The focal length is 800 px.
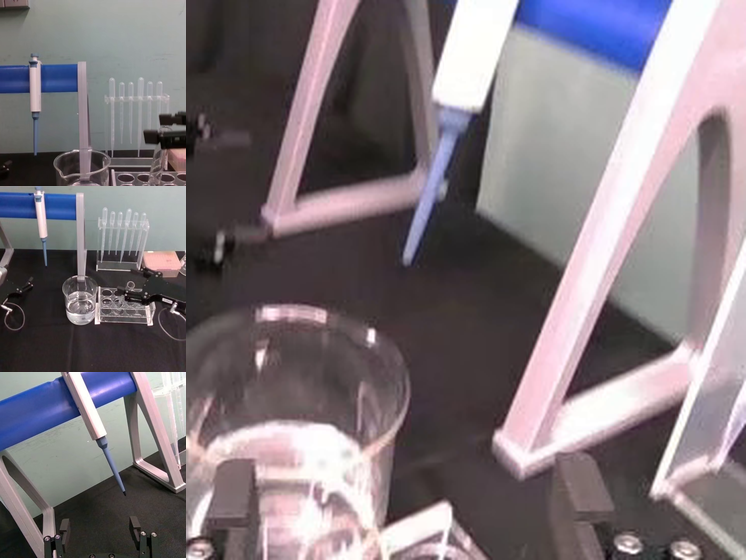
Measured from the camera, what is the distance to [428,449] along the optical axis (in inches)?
17.92

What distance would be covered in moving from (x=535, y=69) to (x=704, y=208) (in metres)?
0.581

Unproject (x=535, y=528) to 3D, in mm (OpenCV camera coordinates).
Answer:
(34, 126, 421)

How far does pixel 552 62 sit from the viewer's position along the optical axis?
95.9 cm

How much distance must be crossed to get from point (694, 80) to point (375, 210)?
1.160 feet

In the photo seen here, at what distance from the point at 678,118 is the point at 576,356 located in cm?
12.7

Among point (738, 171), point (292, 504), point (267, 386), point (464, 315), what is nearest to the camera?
point (292, 504)

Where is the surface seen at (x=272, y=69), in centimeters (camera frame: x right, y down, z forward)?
(-22.5, -24.5, 89.9)

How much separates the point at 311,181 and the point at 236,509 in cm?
56.8

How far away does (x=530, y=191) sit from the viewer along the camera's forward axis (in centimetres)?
105.2

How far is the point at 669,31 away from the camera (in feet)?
1.148

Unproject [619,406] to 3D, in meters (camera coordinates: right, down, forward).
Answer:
(0.087, 0.073, 0.485)

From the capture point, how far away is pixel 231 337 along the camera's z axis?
31.9 centimetres

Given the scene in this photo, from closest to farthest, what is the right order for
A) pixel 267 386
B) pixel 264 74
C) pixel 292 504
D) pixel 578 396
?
pixel 292 504 < pixel 267 386 < pixel 578 396 < pixel 264 74

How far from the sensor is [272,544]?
27.7cm

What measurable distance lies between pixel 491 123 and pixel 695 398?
0.715 metres

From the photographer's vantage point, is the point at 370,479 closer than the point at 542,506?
Yes

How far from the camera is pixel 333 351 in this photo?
13.29 inches

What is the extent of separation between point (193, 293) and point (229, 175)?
0.592 ft

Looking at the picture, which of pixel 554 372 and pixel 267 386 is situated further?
pixel 554 372

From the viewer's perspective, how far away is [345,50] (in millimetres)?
912

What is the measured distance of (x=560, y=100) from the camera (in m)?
0.968

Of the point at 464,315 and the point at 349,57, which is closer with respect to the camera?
the point at 464,315
